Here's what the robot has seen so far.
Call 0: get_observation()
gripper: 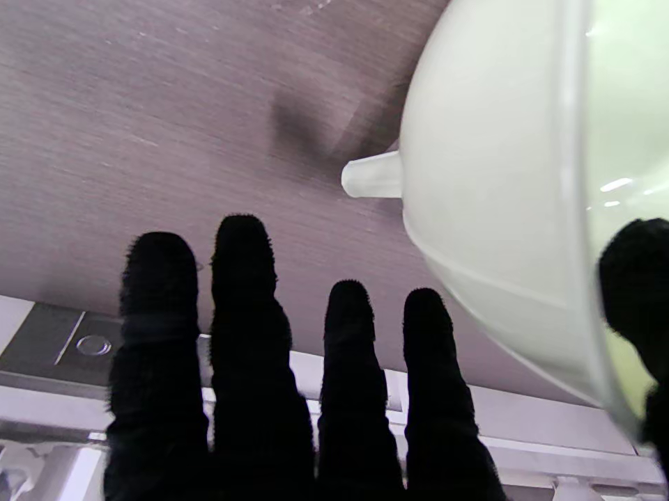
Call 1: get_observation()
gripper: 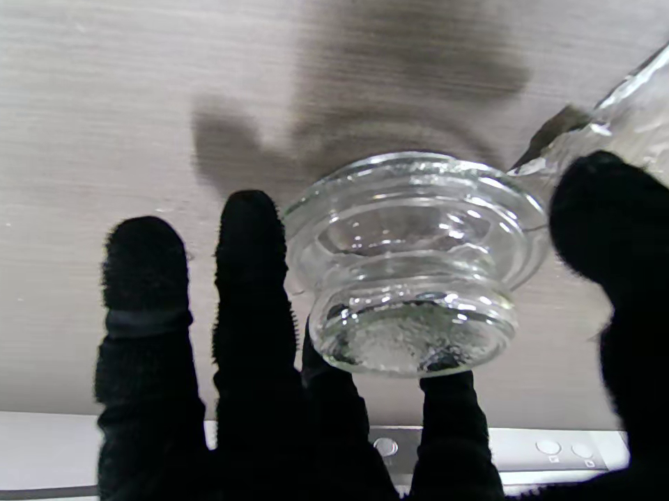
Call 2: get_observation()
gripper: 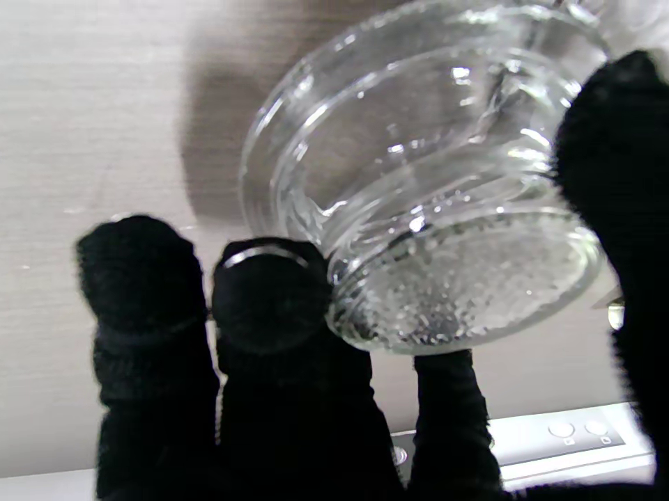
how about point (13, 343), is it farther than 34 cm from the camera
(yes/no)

no

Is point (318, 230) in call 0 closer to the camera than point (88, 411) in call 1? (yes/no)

yes

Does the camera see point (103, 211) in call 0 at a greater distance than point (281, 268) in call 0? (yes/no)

no

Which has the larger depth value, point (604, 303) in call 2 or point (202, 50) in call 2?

point (604, 303) in call 2

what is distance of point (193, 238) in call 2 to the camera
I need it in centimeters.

approximately 12.5 cm

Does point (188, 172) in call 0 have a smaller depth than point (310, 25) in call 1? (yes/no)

no

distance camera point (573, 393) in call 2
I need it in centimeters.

approximately 37.3 cm

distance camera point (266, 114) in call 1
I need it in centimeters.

approximately 10.5 cm

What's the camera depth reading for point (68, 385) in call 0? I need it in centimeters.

approximately 30.9 cm

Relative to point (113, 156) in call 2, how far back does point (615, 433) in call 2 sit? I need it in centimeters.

approximately 34.5 cm

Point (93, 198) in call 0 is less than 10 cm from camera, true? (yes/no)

no

